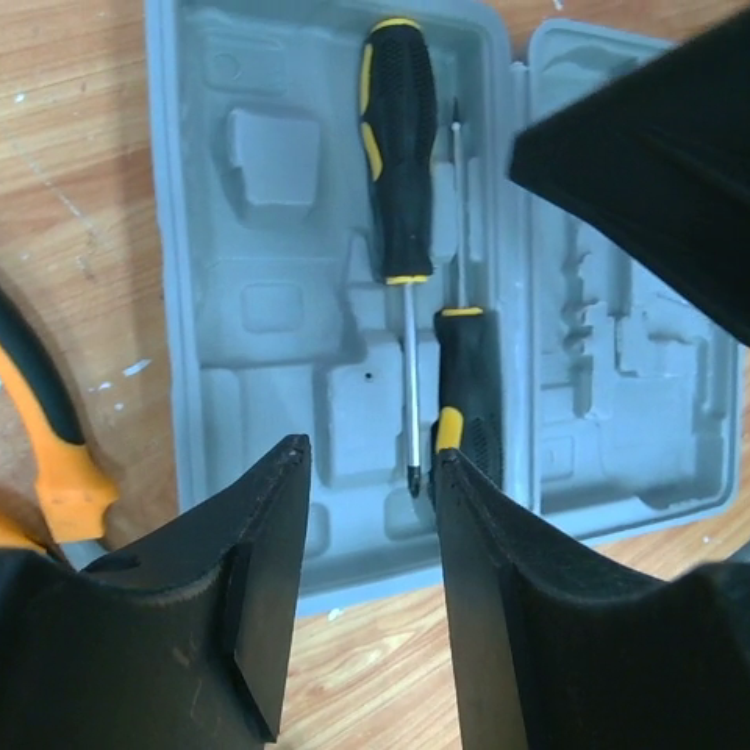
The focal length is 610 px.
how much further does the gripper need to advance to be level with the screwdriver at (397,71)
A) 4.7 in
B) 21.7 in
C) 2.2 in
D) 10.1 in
A)
